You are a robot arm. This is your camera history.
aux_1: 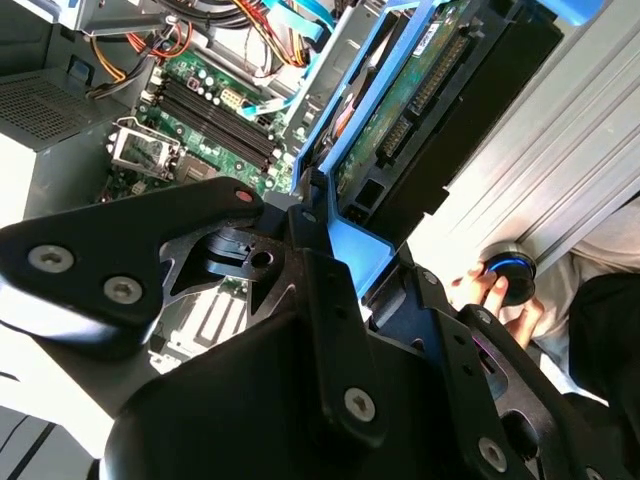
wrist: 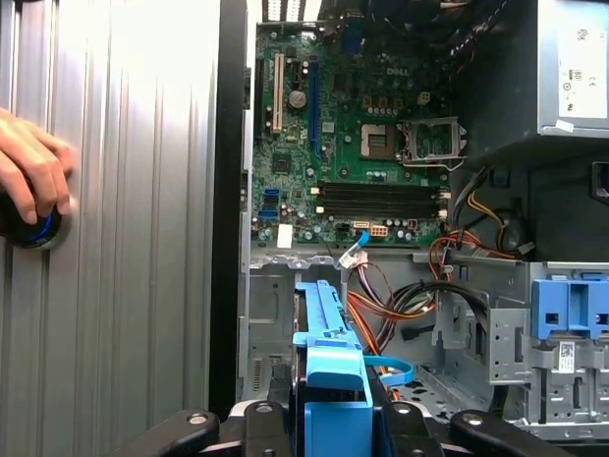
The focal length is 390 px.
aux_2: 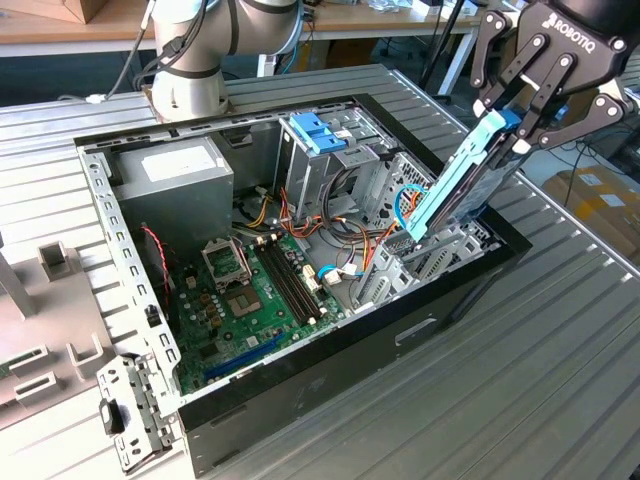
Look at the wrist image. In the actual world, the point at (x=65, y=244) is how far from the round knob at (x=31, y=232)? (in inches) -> 1.7 inches
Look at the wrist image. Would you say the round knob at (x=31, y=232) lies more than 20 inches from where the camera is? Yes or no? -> No
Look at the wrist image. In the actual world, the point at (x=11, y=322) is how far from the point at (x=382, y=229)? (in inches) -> 16.8 inches
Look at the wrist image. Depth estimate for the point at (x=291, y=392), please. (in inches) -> 5.0 inches
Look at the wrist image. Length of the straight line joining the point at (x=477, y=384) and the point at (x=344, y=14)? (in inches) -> 16.1 inches
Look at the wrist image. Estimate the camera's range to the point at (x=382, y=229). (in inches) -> 17.2 inches
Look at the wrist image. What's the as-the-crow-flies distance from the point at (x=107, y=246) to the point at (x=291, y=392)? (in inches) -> 15.1 inches
